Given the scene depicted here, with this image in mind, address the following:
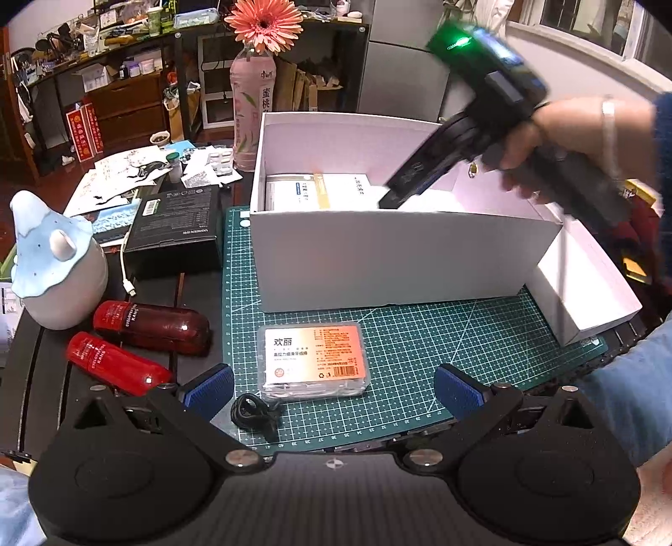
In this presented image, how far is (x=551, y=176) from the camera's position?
169 mm

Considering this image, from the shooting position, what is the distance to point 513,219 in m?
0.230

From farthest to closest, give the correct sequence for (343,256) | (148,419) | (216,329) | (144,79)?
(144,79) → (216,329) → (343,256) → (148,419)

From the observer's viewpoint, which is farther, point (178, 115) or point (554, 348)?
point (178, 115)

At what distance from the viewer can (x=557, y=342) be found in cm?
28.9

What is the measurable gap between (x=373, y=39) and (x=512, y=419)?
5.537 ft

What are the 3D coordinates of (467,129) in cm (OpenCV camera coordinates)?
(8.6, -10.7, 17.2)

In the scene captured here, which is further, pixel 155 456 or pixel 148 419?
pixel 148 419

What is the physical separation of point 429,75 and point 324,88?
0.595 meters

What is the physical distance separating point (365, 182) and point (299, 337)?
25.6 cm

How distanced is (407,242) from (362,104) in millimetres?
1606

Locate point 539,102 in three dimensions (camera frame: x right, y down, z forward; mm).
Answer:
(134, -126, 145)

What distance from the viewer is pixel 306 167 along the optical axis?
391 mm

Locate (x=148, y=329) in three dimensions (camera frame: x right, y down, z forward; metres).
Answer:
(-0.156, 0.029, 0.226)

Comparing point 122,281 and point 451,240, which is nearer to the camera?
point 451,240

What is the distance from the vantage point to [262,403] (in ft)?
0.656

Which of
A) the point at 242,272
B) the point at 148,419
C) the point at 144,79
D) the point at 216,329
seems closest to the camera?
the point at 148,419

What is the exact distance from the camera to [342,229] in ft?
0.712

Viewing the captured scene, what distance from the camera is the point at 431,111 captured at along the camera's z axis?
5.115ft

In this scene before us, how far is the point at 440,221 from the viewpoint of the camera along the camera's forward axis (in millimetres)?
223

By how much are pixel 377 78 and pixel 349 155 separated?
54.66 inches

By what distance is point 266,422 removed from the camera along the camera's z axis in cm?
20.1

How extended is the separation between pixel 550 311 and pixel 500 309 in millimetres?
65
